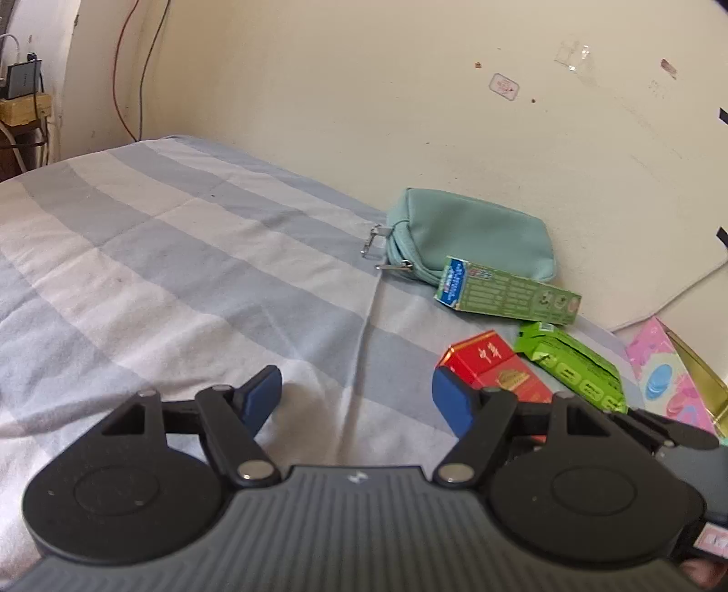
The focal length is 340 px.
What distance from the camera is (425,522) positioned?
0.05 metres

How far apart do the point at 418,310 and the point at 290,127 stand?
30.7cm

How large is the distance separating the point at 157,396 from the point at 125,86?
60.1cm

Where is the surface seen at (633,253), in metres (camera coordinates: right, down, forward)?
(0.393, -0.056, 0.359)

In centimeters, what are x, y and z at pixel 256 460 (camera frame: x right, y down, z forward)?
(-2.1, 3.5, 6.3)

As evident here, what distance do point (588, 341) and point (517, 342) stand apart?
0.17 m

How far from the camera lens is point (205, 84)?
0.40 m

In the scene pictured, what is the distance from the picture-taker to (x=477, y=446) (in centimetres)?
6.8

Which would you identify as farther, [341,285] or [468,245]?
[468,245]

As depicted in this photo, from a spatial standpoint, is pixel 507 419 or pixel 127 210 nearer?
pixel 507 419

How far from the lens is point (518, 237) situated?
35.3 centimetres

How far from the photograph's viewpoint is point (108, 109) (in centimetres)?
40.0

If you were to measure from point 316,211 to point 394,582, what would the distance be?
1.122 feet

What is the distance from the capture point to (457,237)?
32.0cm

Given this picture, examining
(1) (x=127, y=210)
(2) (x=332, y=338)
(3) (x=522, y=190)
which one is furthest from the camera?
(3) (x=522, y=190)

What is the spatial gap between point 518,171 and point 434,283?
20.5 cm

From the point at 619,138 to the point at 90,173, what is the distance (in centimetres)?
61.3

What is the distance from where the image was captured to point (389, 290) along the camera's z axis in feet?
0.89

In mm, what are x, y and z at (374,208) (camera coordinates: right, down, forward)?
(24, -107, 420)

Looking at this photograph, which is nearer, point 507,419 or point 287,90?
point 507,419

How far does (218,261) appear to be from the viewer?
226 mm

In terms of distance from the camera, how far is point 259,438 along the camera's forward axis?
5.36 inches

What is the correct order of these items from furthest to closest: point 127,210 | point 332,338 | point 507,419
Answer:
point 127,210 > point 332,338 > point 507,419
